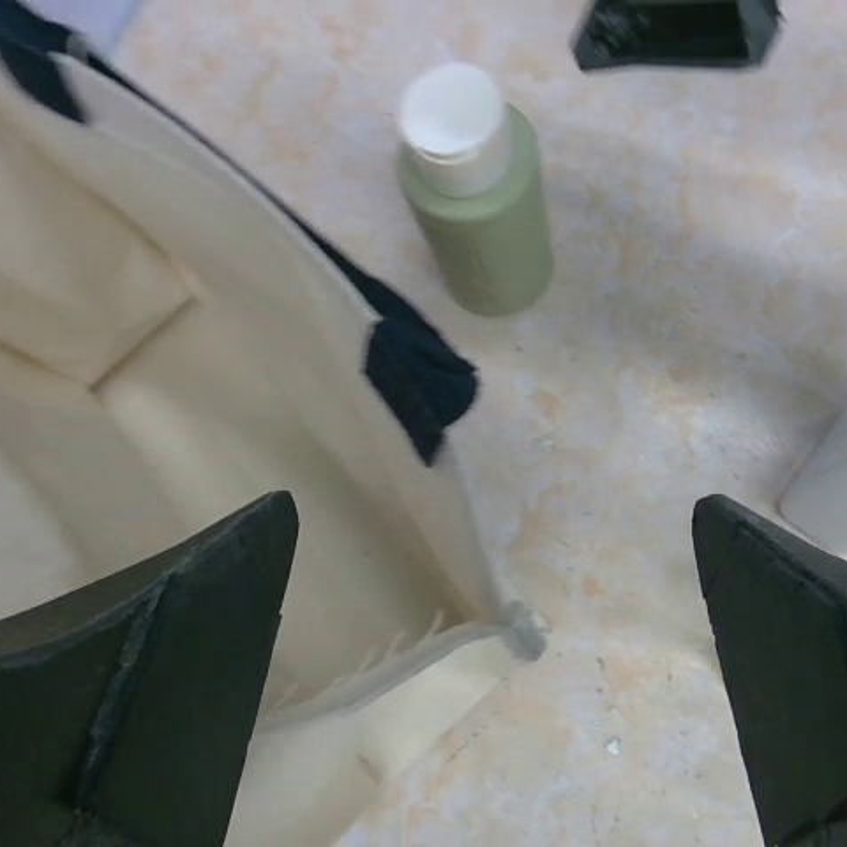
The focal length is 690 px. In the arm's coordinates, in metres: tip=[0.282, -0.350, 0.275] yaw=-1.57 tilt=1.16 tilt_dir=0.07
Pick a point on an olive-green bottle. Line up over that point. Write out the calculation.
Olive-green bottle: at (468, 166)
Spot straight below the gripper: (576, 583)
Offset right in the image ~ -0.031 m
Offset up in the image ~ 0.168 m
Image right, in the arm's axes = (cos(yaw), sin(yaw)) = (cos(-1.57), sin(-1.57)) = (0.001, -1.000)
Image up, in the arm's axes = (-sin(yaw), cos(yaw)) = (1.000, 0.001)
Move = offset right * image right + offset up * image up = -0.031 * (0.001, -1.000) + 0.168 * (1.000, 0.001) = (0.168, 0.031) m
Goal = tip + move = (0.282, -0.350) + (0.168, 0.031) = (0.450, -0.319) m
Distance to move = sqrt(0.168**2 + 0.031**2) = 0.171 m
Lined up to begin with (within 0.02 m)? 0.171 >= 0.02, so no
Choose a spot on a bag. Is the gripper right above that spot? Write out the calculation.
Bag: at (150, 353)
Spot straight below the gripper: (576, 583)
Offset right in the image ~ -0.281 m
Offset up in the image ~ 0.151 m
Image right, in the arm's axes = (cos(yaw), sin(yaw)) = (cos(-1.57), sin(-1.57)) = (0.001, -1.000)
Image up, in the arm's axes = (-sin(yaw), cos(yaw)) = (1.000, 0.001)
Move = offset right * image right + offset up * image up = -0.281 * (0.001, -1.000) + 0.151 * (1.000, 0.001) = (0.151, 0.281) m
Goal = tip + move = (0.282, -0.350) + (0.151, 0.281) = (0.433, -0.069) m
Distance to move = sqrt(0.151**2 + 0.281**2) = 0.319 m
Lined up (within 0.02 m)? 0.319 >= 0.02, so no
